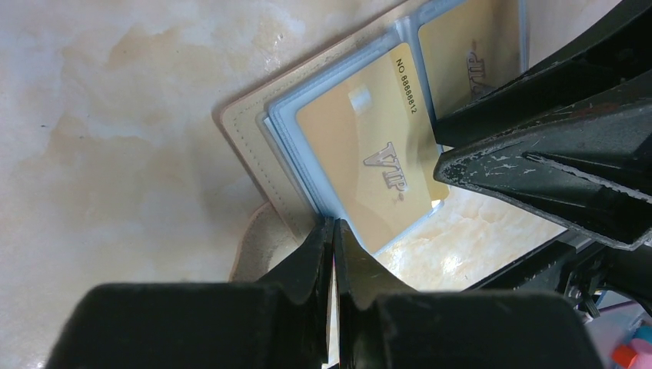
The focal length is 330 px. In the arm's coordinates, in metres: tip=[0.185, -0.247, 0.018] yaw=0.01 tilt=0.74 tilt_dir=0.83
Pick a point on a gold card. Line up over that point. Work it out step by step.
Gold card: pixel (365, 122)
Spot straight below the gripper: (324, 222)
Offset right in the picture ≈ 0.016 m
Offset up in the picture ≈ 0.046 m
Picture right, in the arm's axes = (cos(yaw), sin(yaw)) = (cos(0.01), sin(0.01)) = (1.000, 0.010)
Picture up, in the arm's axes = (-sin(yaw), cos(yaw)) = (-0.010, 1.000)
Move = offset right · picture right + offset up · picture up = 0.016 · (1.000, 0.010) + 0.046 · (-0.010, 1.000) = (0.016, 0.046) m
New position = tip + move = (0.185, -0.247) + (0.016, 0.046) = (0.201, -0.201) m
Length of the move = √(0.016² + 0.046²) = 0.049 m
Lined up to begin with (within 0.02 m)? 0.049 ≥ 0.02, so no
